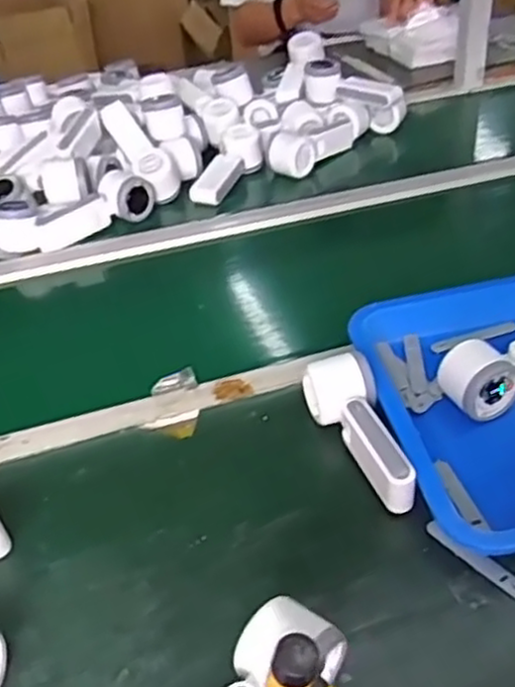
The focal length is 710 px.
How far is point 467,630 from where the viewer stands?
466 millimetres

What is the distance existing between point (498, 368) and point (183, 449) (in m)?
0.291

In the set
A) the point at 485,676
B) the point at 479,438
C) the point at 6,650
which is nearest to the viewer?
the point at 485,676

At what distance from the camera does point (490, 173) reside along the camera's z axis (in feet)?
3.487

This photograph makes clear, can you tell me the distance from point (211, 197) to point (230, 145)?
4.53 inches

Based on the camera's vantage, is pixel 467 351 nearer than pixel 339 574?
No

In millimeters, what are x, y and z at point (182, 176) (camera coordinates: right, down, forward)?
(-105, -234, 1108)

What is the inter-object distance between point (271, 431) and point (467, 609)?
249mm

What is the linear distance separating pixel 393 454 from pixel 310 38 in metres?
0.967

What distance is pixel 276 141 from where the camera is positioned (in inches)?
44.47

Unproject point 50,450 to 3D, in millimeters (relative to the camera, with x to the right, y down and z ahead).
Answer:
(-188, 102, 661)

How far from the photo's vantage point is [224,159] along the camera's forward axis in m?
1.121

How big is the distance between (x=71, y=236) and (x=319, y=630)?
0.715 m

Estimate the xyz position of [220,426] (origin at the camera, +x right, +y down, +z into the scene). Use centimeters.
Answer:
(-3.3, 8.1, 66.8)

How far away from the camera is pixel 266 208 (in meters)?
1.155

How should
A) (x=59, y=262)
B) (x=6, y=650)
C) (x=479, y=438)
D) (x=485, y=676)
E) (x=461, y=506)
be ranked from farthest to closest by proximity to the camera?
(x=59, y=262) → (x=479, y=438) → (x=461, y=506) → (x=6, y=650) → (x=485, y=676)

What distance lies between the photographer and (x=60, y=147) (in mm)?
1057

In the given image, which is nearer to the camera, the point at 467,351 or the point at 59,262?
the point at 467,351

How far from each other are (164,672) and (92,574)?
10.7cm

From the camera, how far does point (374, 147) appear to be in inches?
48.86

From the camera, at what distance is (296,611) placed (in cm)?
44.1

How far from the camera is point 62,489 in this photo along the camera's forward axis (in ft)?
2.022
